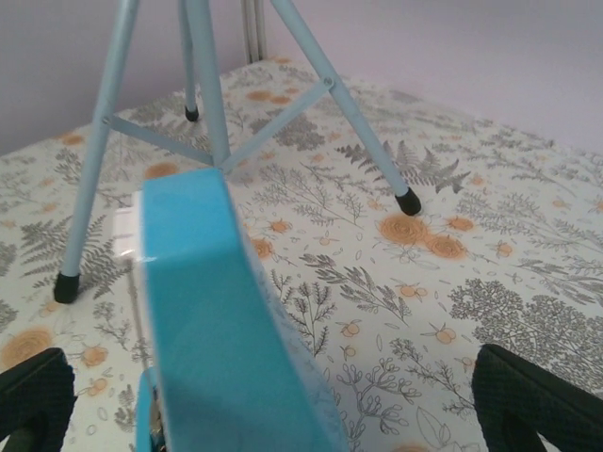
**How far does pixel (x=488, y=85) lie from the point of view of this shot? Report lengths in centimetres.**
about 54.3 cm

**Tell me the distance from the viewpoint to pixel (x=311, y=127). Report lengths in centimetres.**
about 55.8 cm

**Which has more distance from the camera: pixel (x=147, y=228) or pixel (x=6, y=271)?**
pixel (x=6, y=271)

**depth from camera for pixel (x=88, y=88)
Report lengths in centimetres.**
about 61.6 cm

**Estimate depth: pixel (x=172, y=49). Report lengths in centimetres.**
about 69.1 cm

